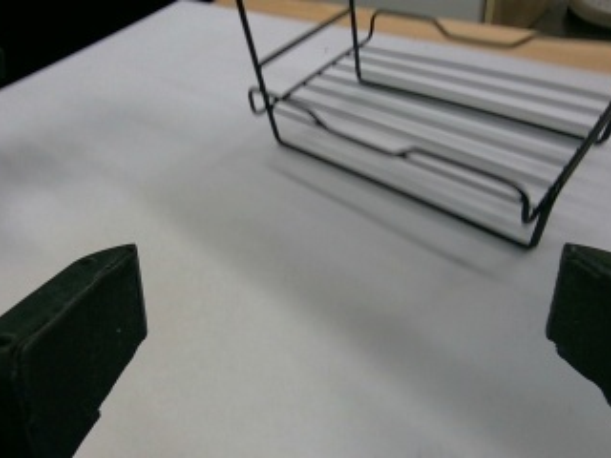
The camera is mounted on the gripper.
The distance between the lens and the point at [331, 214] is 26.7cm.
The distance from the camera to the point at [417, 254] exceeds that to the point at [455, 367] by 4.6cm.
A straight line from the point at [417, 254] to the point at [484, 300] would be 4.3cm long.
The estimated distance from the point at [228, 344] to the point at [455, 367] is 11.2cm.
